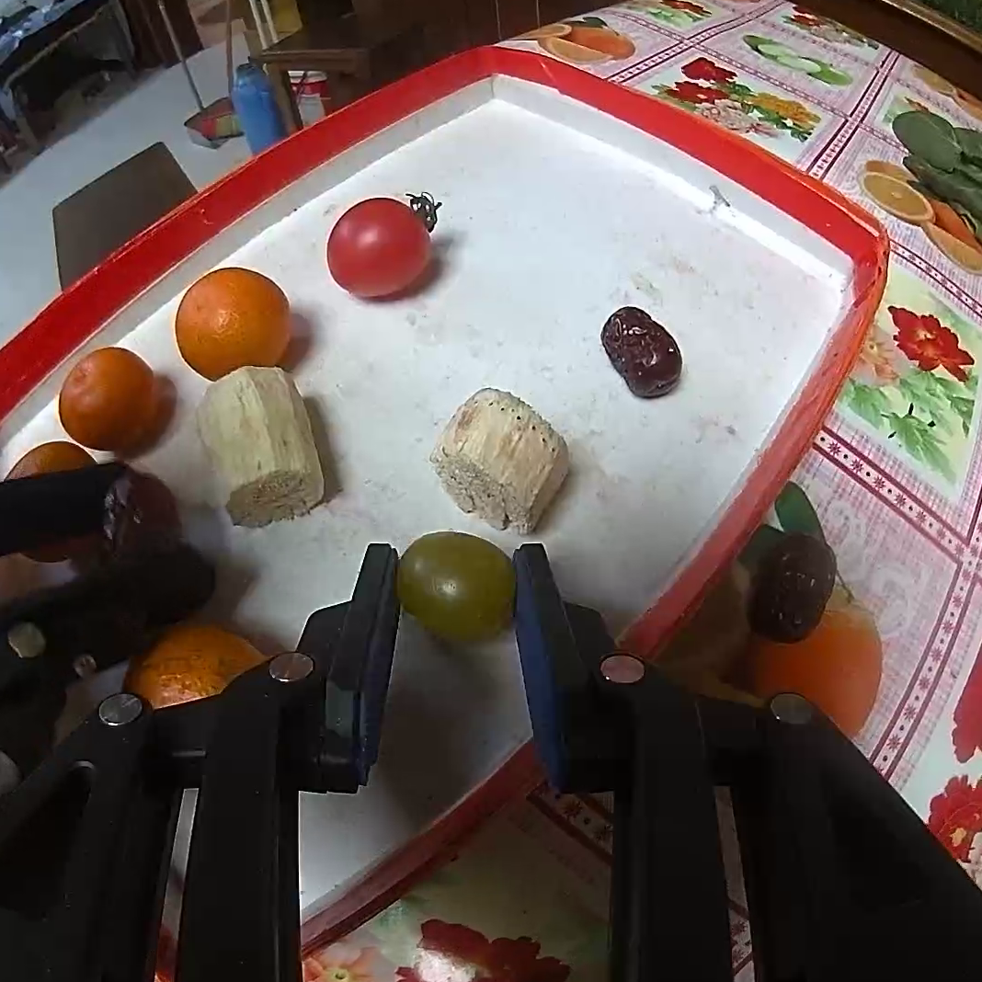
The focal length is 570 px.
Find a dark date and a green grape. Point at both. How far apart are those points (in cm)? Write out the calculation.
Dark date: at (641, 351), depth ≈ 14.5 cm
Green grape: at (455, 583), depth ≈ 10.8 cm
Difference across the image ≈ 7.1 cm
Depth difference = 14.5 - 10.8 = 3.7 cm
Total distance = √(difference across the image² + depth difference²) = √(7.1² + 3.7²) = 8.0 cm
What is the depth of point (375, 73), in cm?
108.5
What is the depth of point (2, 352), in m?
0.158
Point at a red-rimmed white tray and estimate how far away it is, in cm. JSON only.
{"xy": [856, 316], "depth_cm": 13.5}
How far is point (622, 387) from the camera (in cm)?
15.6
